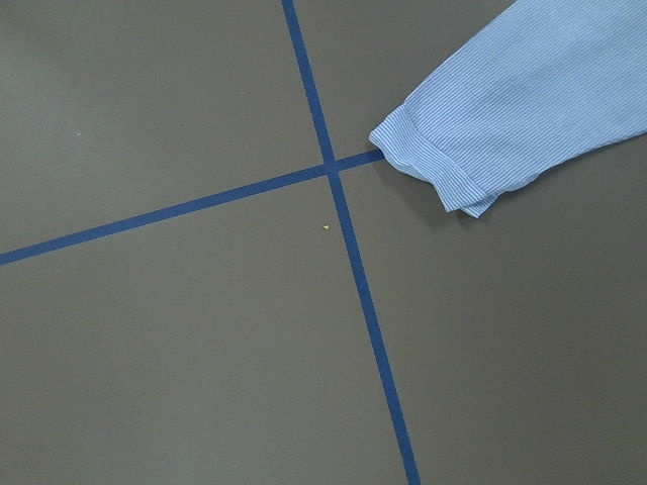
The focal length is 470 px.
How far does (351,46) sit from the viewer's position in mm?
418

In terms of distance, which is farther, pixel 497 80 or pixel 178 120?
pixel 178 120

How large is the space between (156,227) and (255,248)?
0.305ft

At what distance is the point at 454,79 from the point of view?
40.6 cm

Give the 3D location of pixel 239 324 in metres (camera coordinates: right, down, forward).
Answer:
(-0.074, 0.070, 0.411)

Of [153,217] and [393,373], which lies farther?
[153,217]

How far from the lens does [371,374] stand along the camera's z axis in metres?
0.398

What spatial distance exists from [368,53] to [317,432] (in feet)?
1.093

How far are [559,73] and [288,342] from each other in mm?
326

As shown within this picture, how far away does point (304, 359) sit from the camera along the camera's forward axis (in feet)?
1.325

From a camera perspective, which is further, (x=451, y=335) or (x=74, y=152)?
(x=74, y=152)

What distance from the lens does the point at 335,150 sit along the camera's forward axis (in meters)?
0.414

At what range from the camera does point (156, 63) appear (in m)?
0.434

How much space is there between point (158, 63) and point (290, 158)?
15.4 centimetres

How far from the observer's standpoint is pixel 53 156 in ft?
1.438

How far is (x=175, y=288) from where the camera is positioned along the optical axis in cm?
41.9

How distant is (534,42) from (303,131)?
211 millimetres

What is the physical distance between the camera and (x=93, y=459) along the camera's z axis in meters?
0.417

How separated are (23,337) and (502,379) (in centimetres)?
42.6

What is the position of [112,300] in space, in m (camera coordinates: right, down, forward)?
(-0.191, 0.050, 0.424)

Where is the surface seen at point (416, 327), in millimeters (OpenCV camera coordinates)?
(78, 70, 397)
